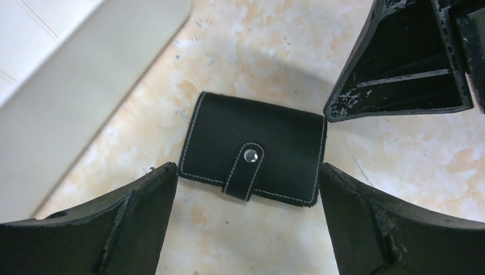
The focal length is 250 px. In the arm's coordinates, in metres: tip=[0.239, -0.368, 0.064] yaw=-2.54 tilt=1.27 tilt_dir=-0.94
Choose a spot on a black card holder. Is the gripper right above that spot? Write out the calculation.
Black card holder: at (255, 144)
Going straight down, the gripper lands at: (249, 180)
Offset right in the image ≈ 0.005 m
Offset up in the image ≈ 0.026 m
Image right, in the arm's axes = (cos(yaw), sin(yaw)) = (cos(-2.54), sin(-2.54)) = (-0.824, -0.566)
Image up, in the arm's axes = (-sin(yaw), cos(yaw)) = (0.566, -0.824)
Move = offset right * image right + offset up * image up = 0.005 * (-0.824, -0.566) + 0.026 * (0.566, -0.824) = (0.011, -0.024) m
Goal = tip + move = (0.239, -0.368) + (0.011, -0.024) = (0.250, -0.392) m
Length of the move = sqrt(0.011^2 + (-0.024)^2) = 0.026 m
Lined up (within 0.02 m)? 0.026 >= 0.02, so no
